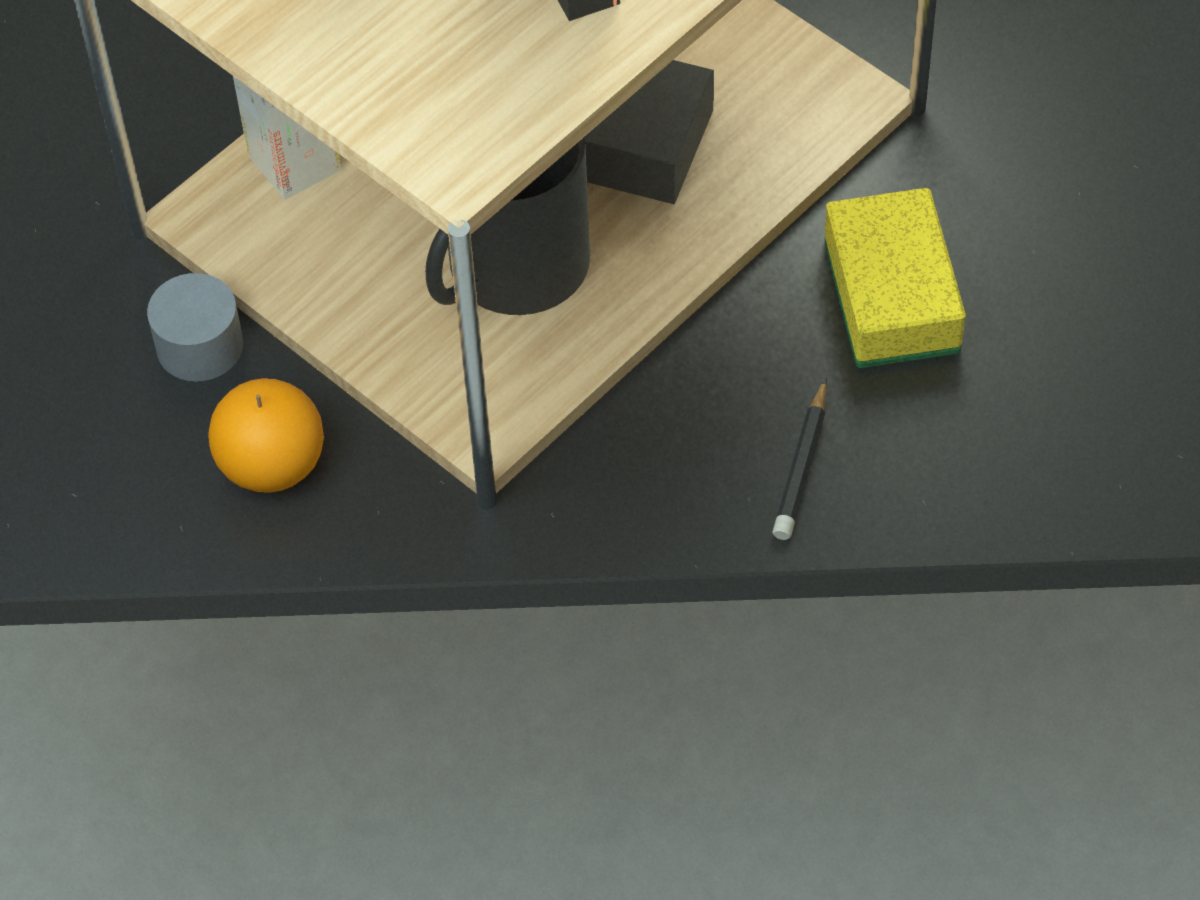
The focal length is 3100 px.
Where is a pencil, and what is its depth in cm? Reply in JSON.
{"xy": [801, 466], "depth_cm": 180.5}
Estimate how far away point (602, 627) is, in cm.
279.0
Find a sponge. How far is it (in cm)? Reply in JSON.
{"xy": [894, 278], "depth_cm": 184.2}
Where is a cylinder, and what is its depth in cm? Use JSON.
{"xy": [195, 327], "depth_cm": 183.6}
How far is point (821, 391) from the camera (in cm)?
183.6
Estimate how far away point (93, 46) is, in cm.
176.8
